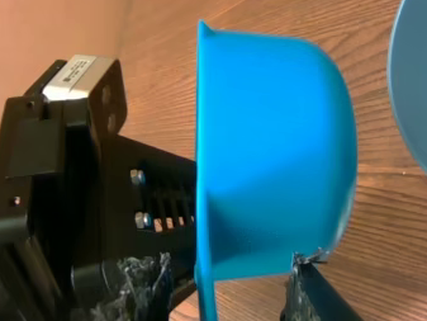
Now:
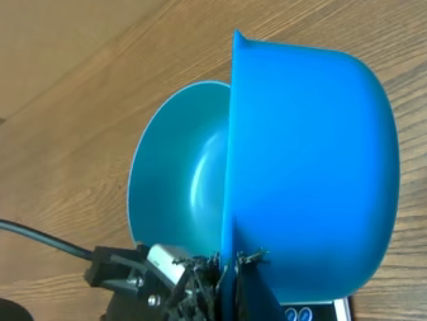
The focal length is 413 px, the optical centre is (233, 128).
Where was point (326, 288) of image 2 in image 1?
on the gripper
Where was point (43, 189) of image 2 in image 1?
[187, 55]
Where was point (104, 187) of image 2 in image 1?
hidden
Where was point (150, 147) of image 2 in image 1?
out of view
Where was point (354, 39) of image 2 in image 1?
out of view
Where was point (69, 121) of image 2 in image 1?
out of view
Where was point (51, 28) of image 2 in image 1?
out of view
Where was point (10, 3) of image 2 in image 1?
out of view
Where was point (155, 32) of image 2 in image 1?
out of view
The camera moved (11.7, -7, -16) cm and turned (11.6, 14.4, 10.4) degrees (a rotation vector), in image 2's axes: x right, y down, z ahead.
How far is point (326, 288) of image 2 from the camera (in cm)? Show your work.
In image 1: it moves with the camera, so can't triangulate
Depth ≈ 10.2 cm
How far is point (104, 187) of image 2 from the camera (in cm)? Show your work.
In image 1: hidden, so can't triangulate
Depth ≈ 60.2 cm
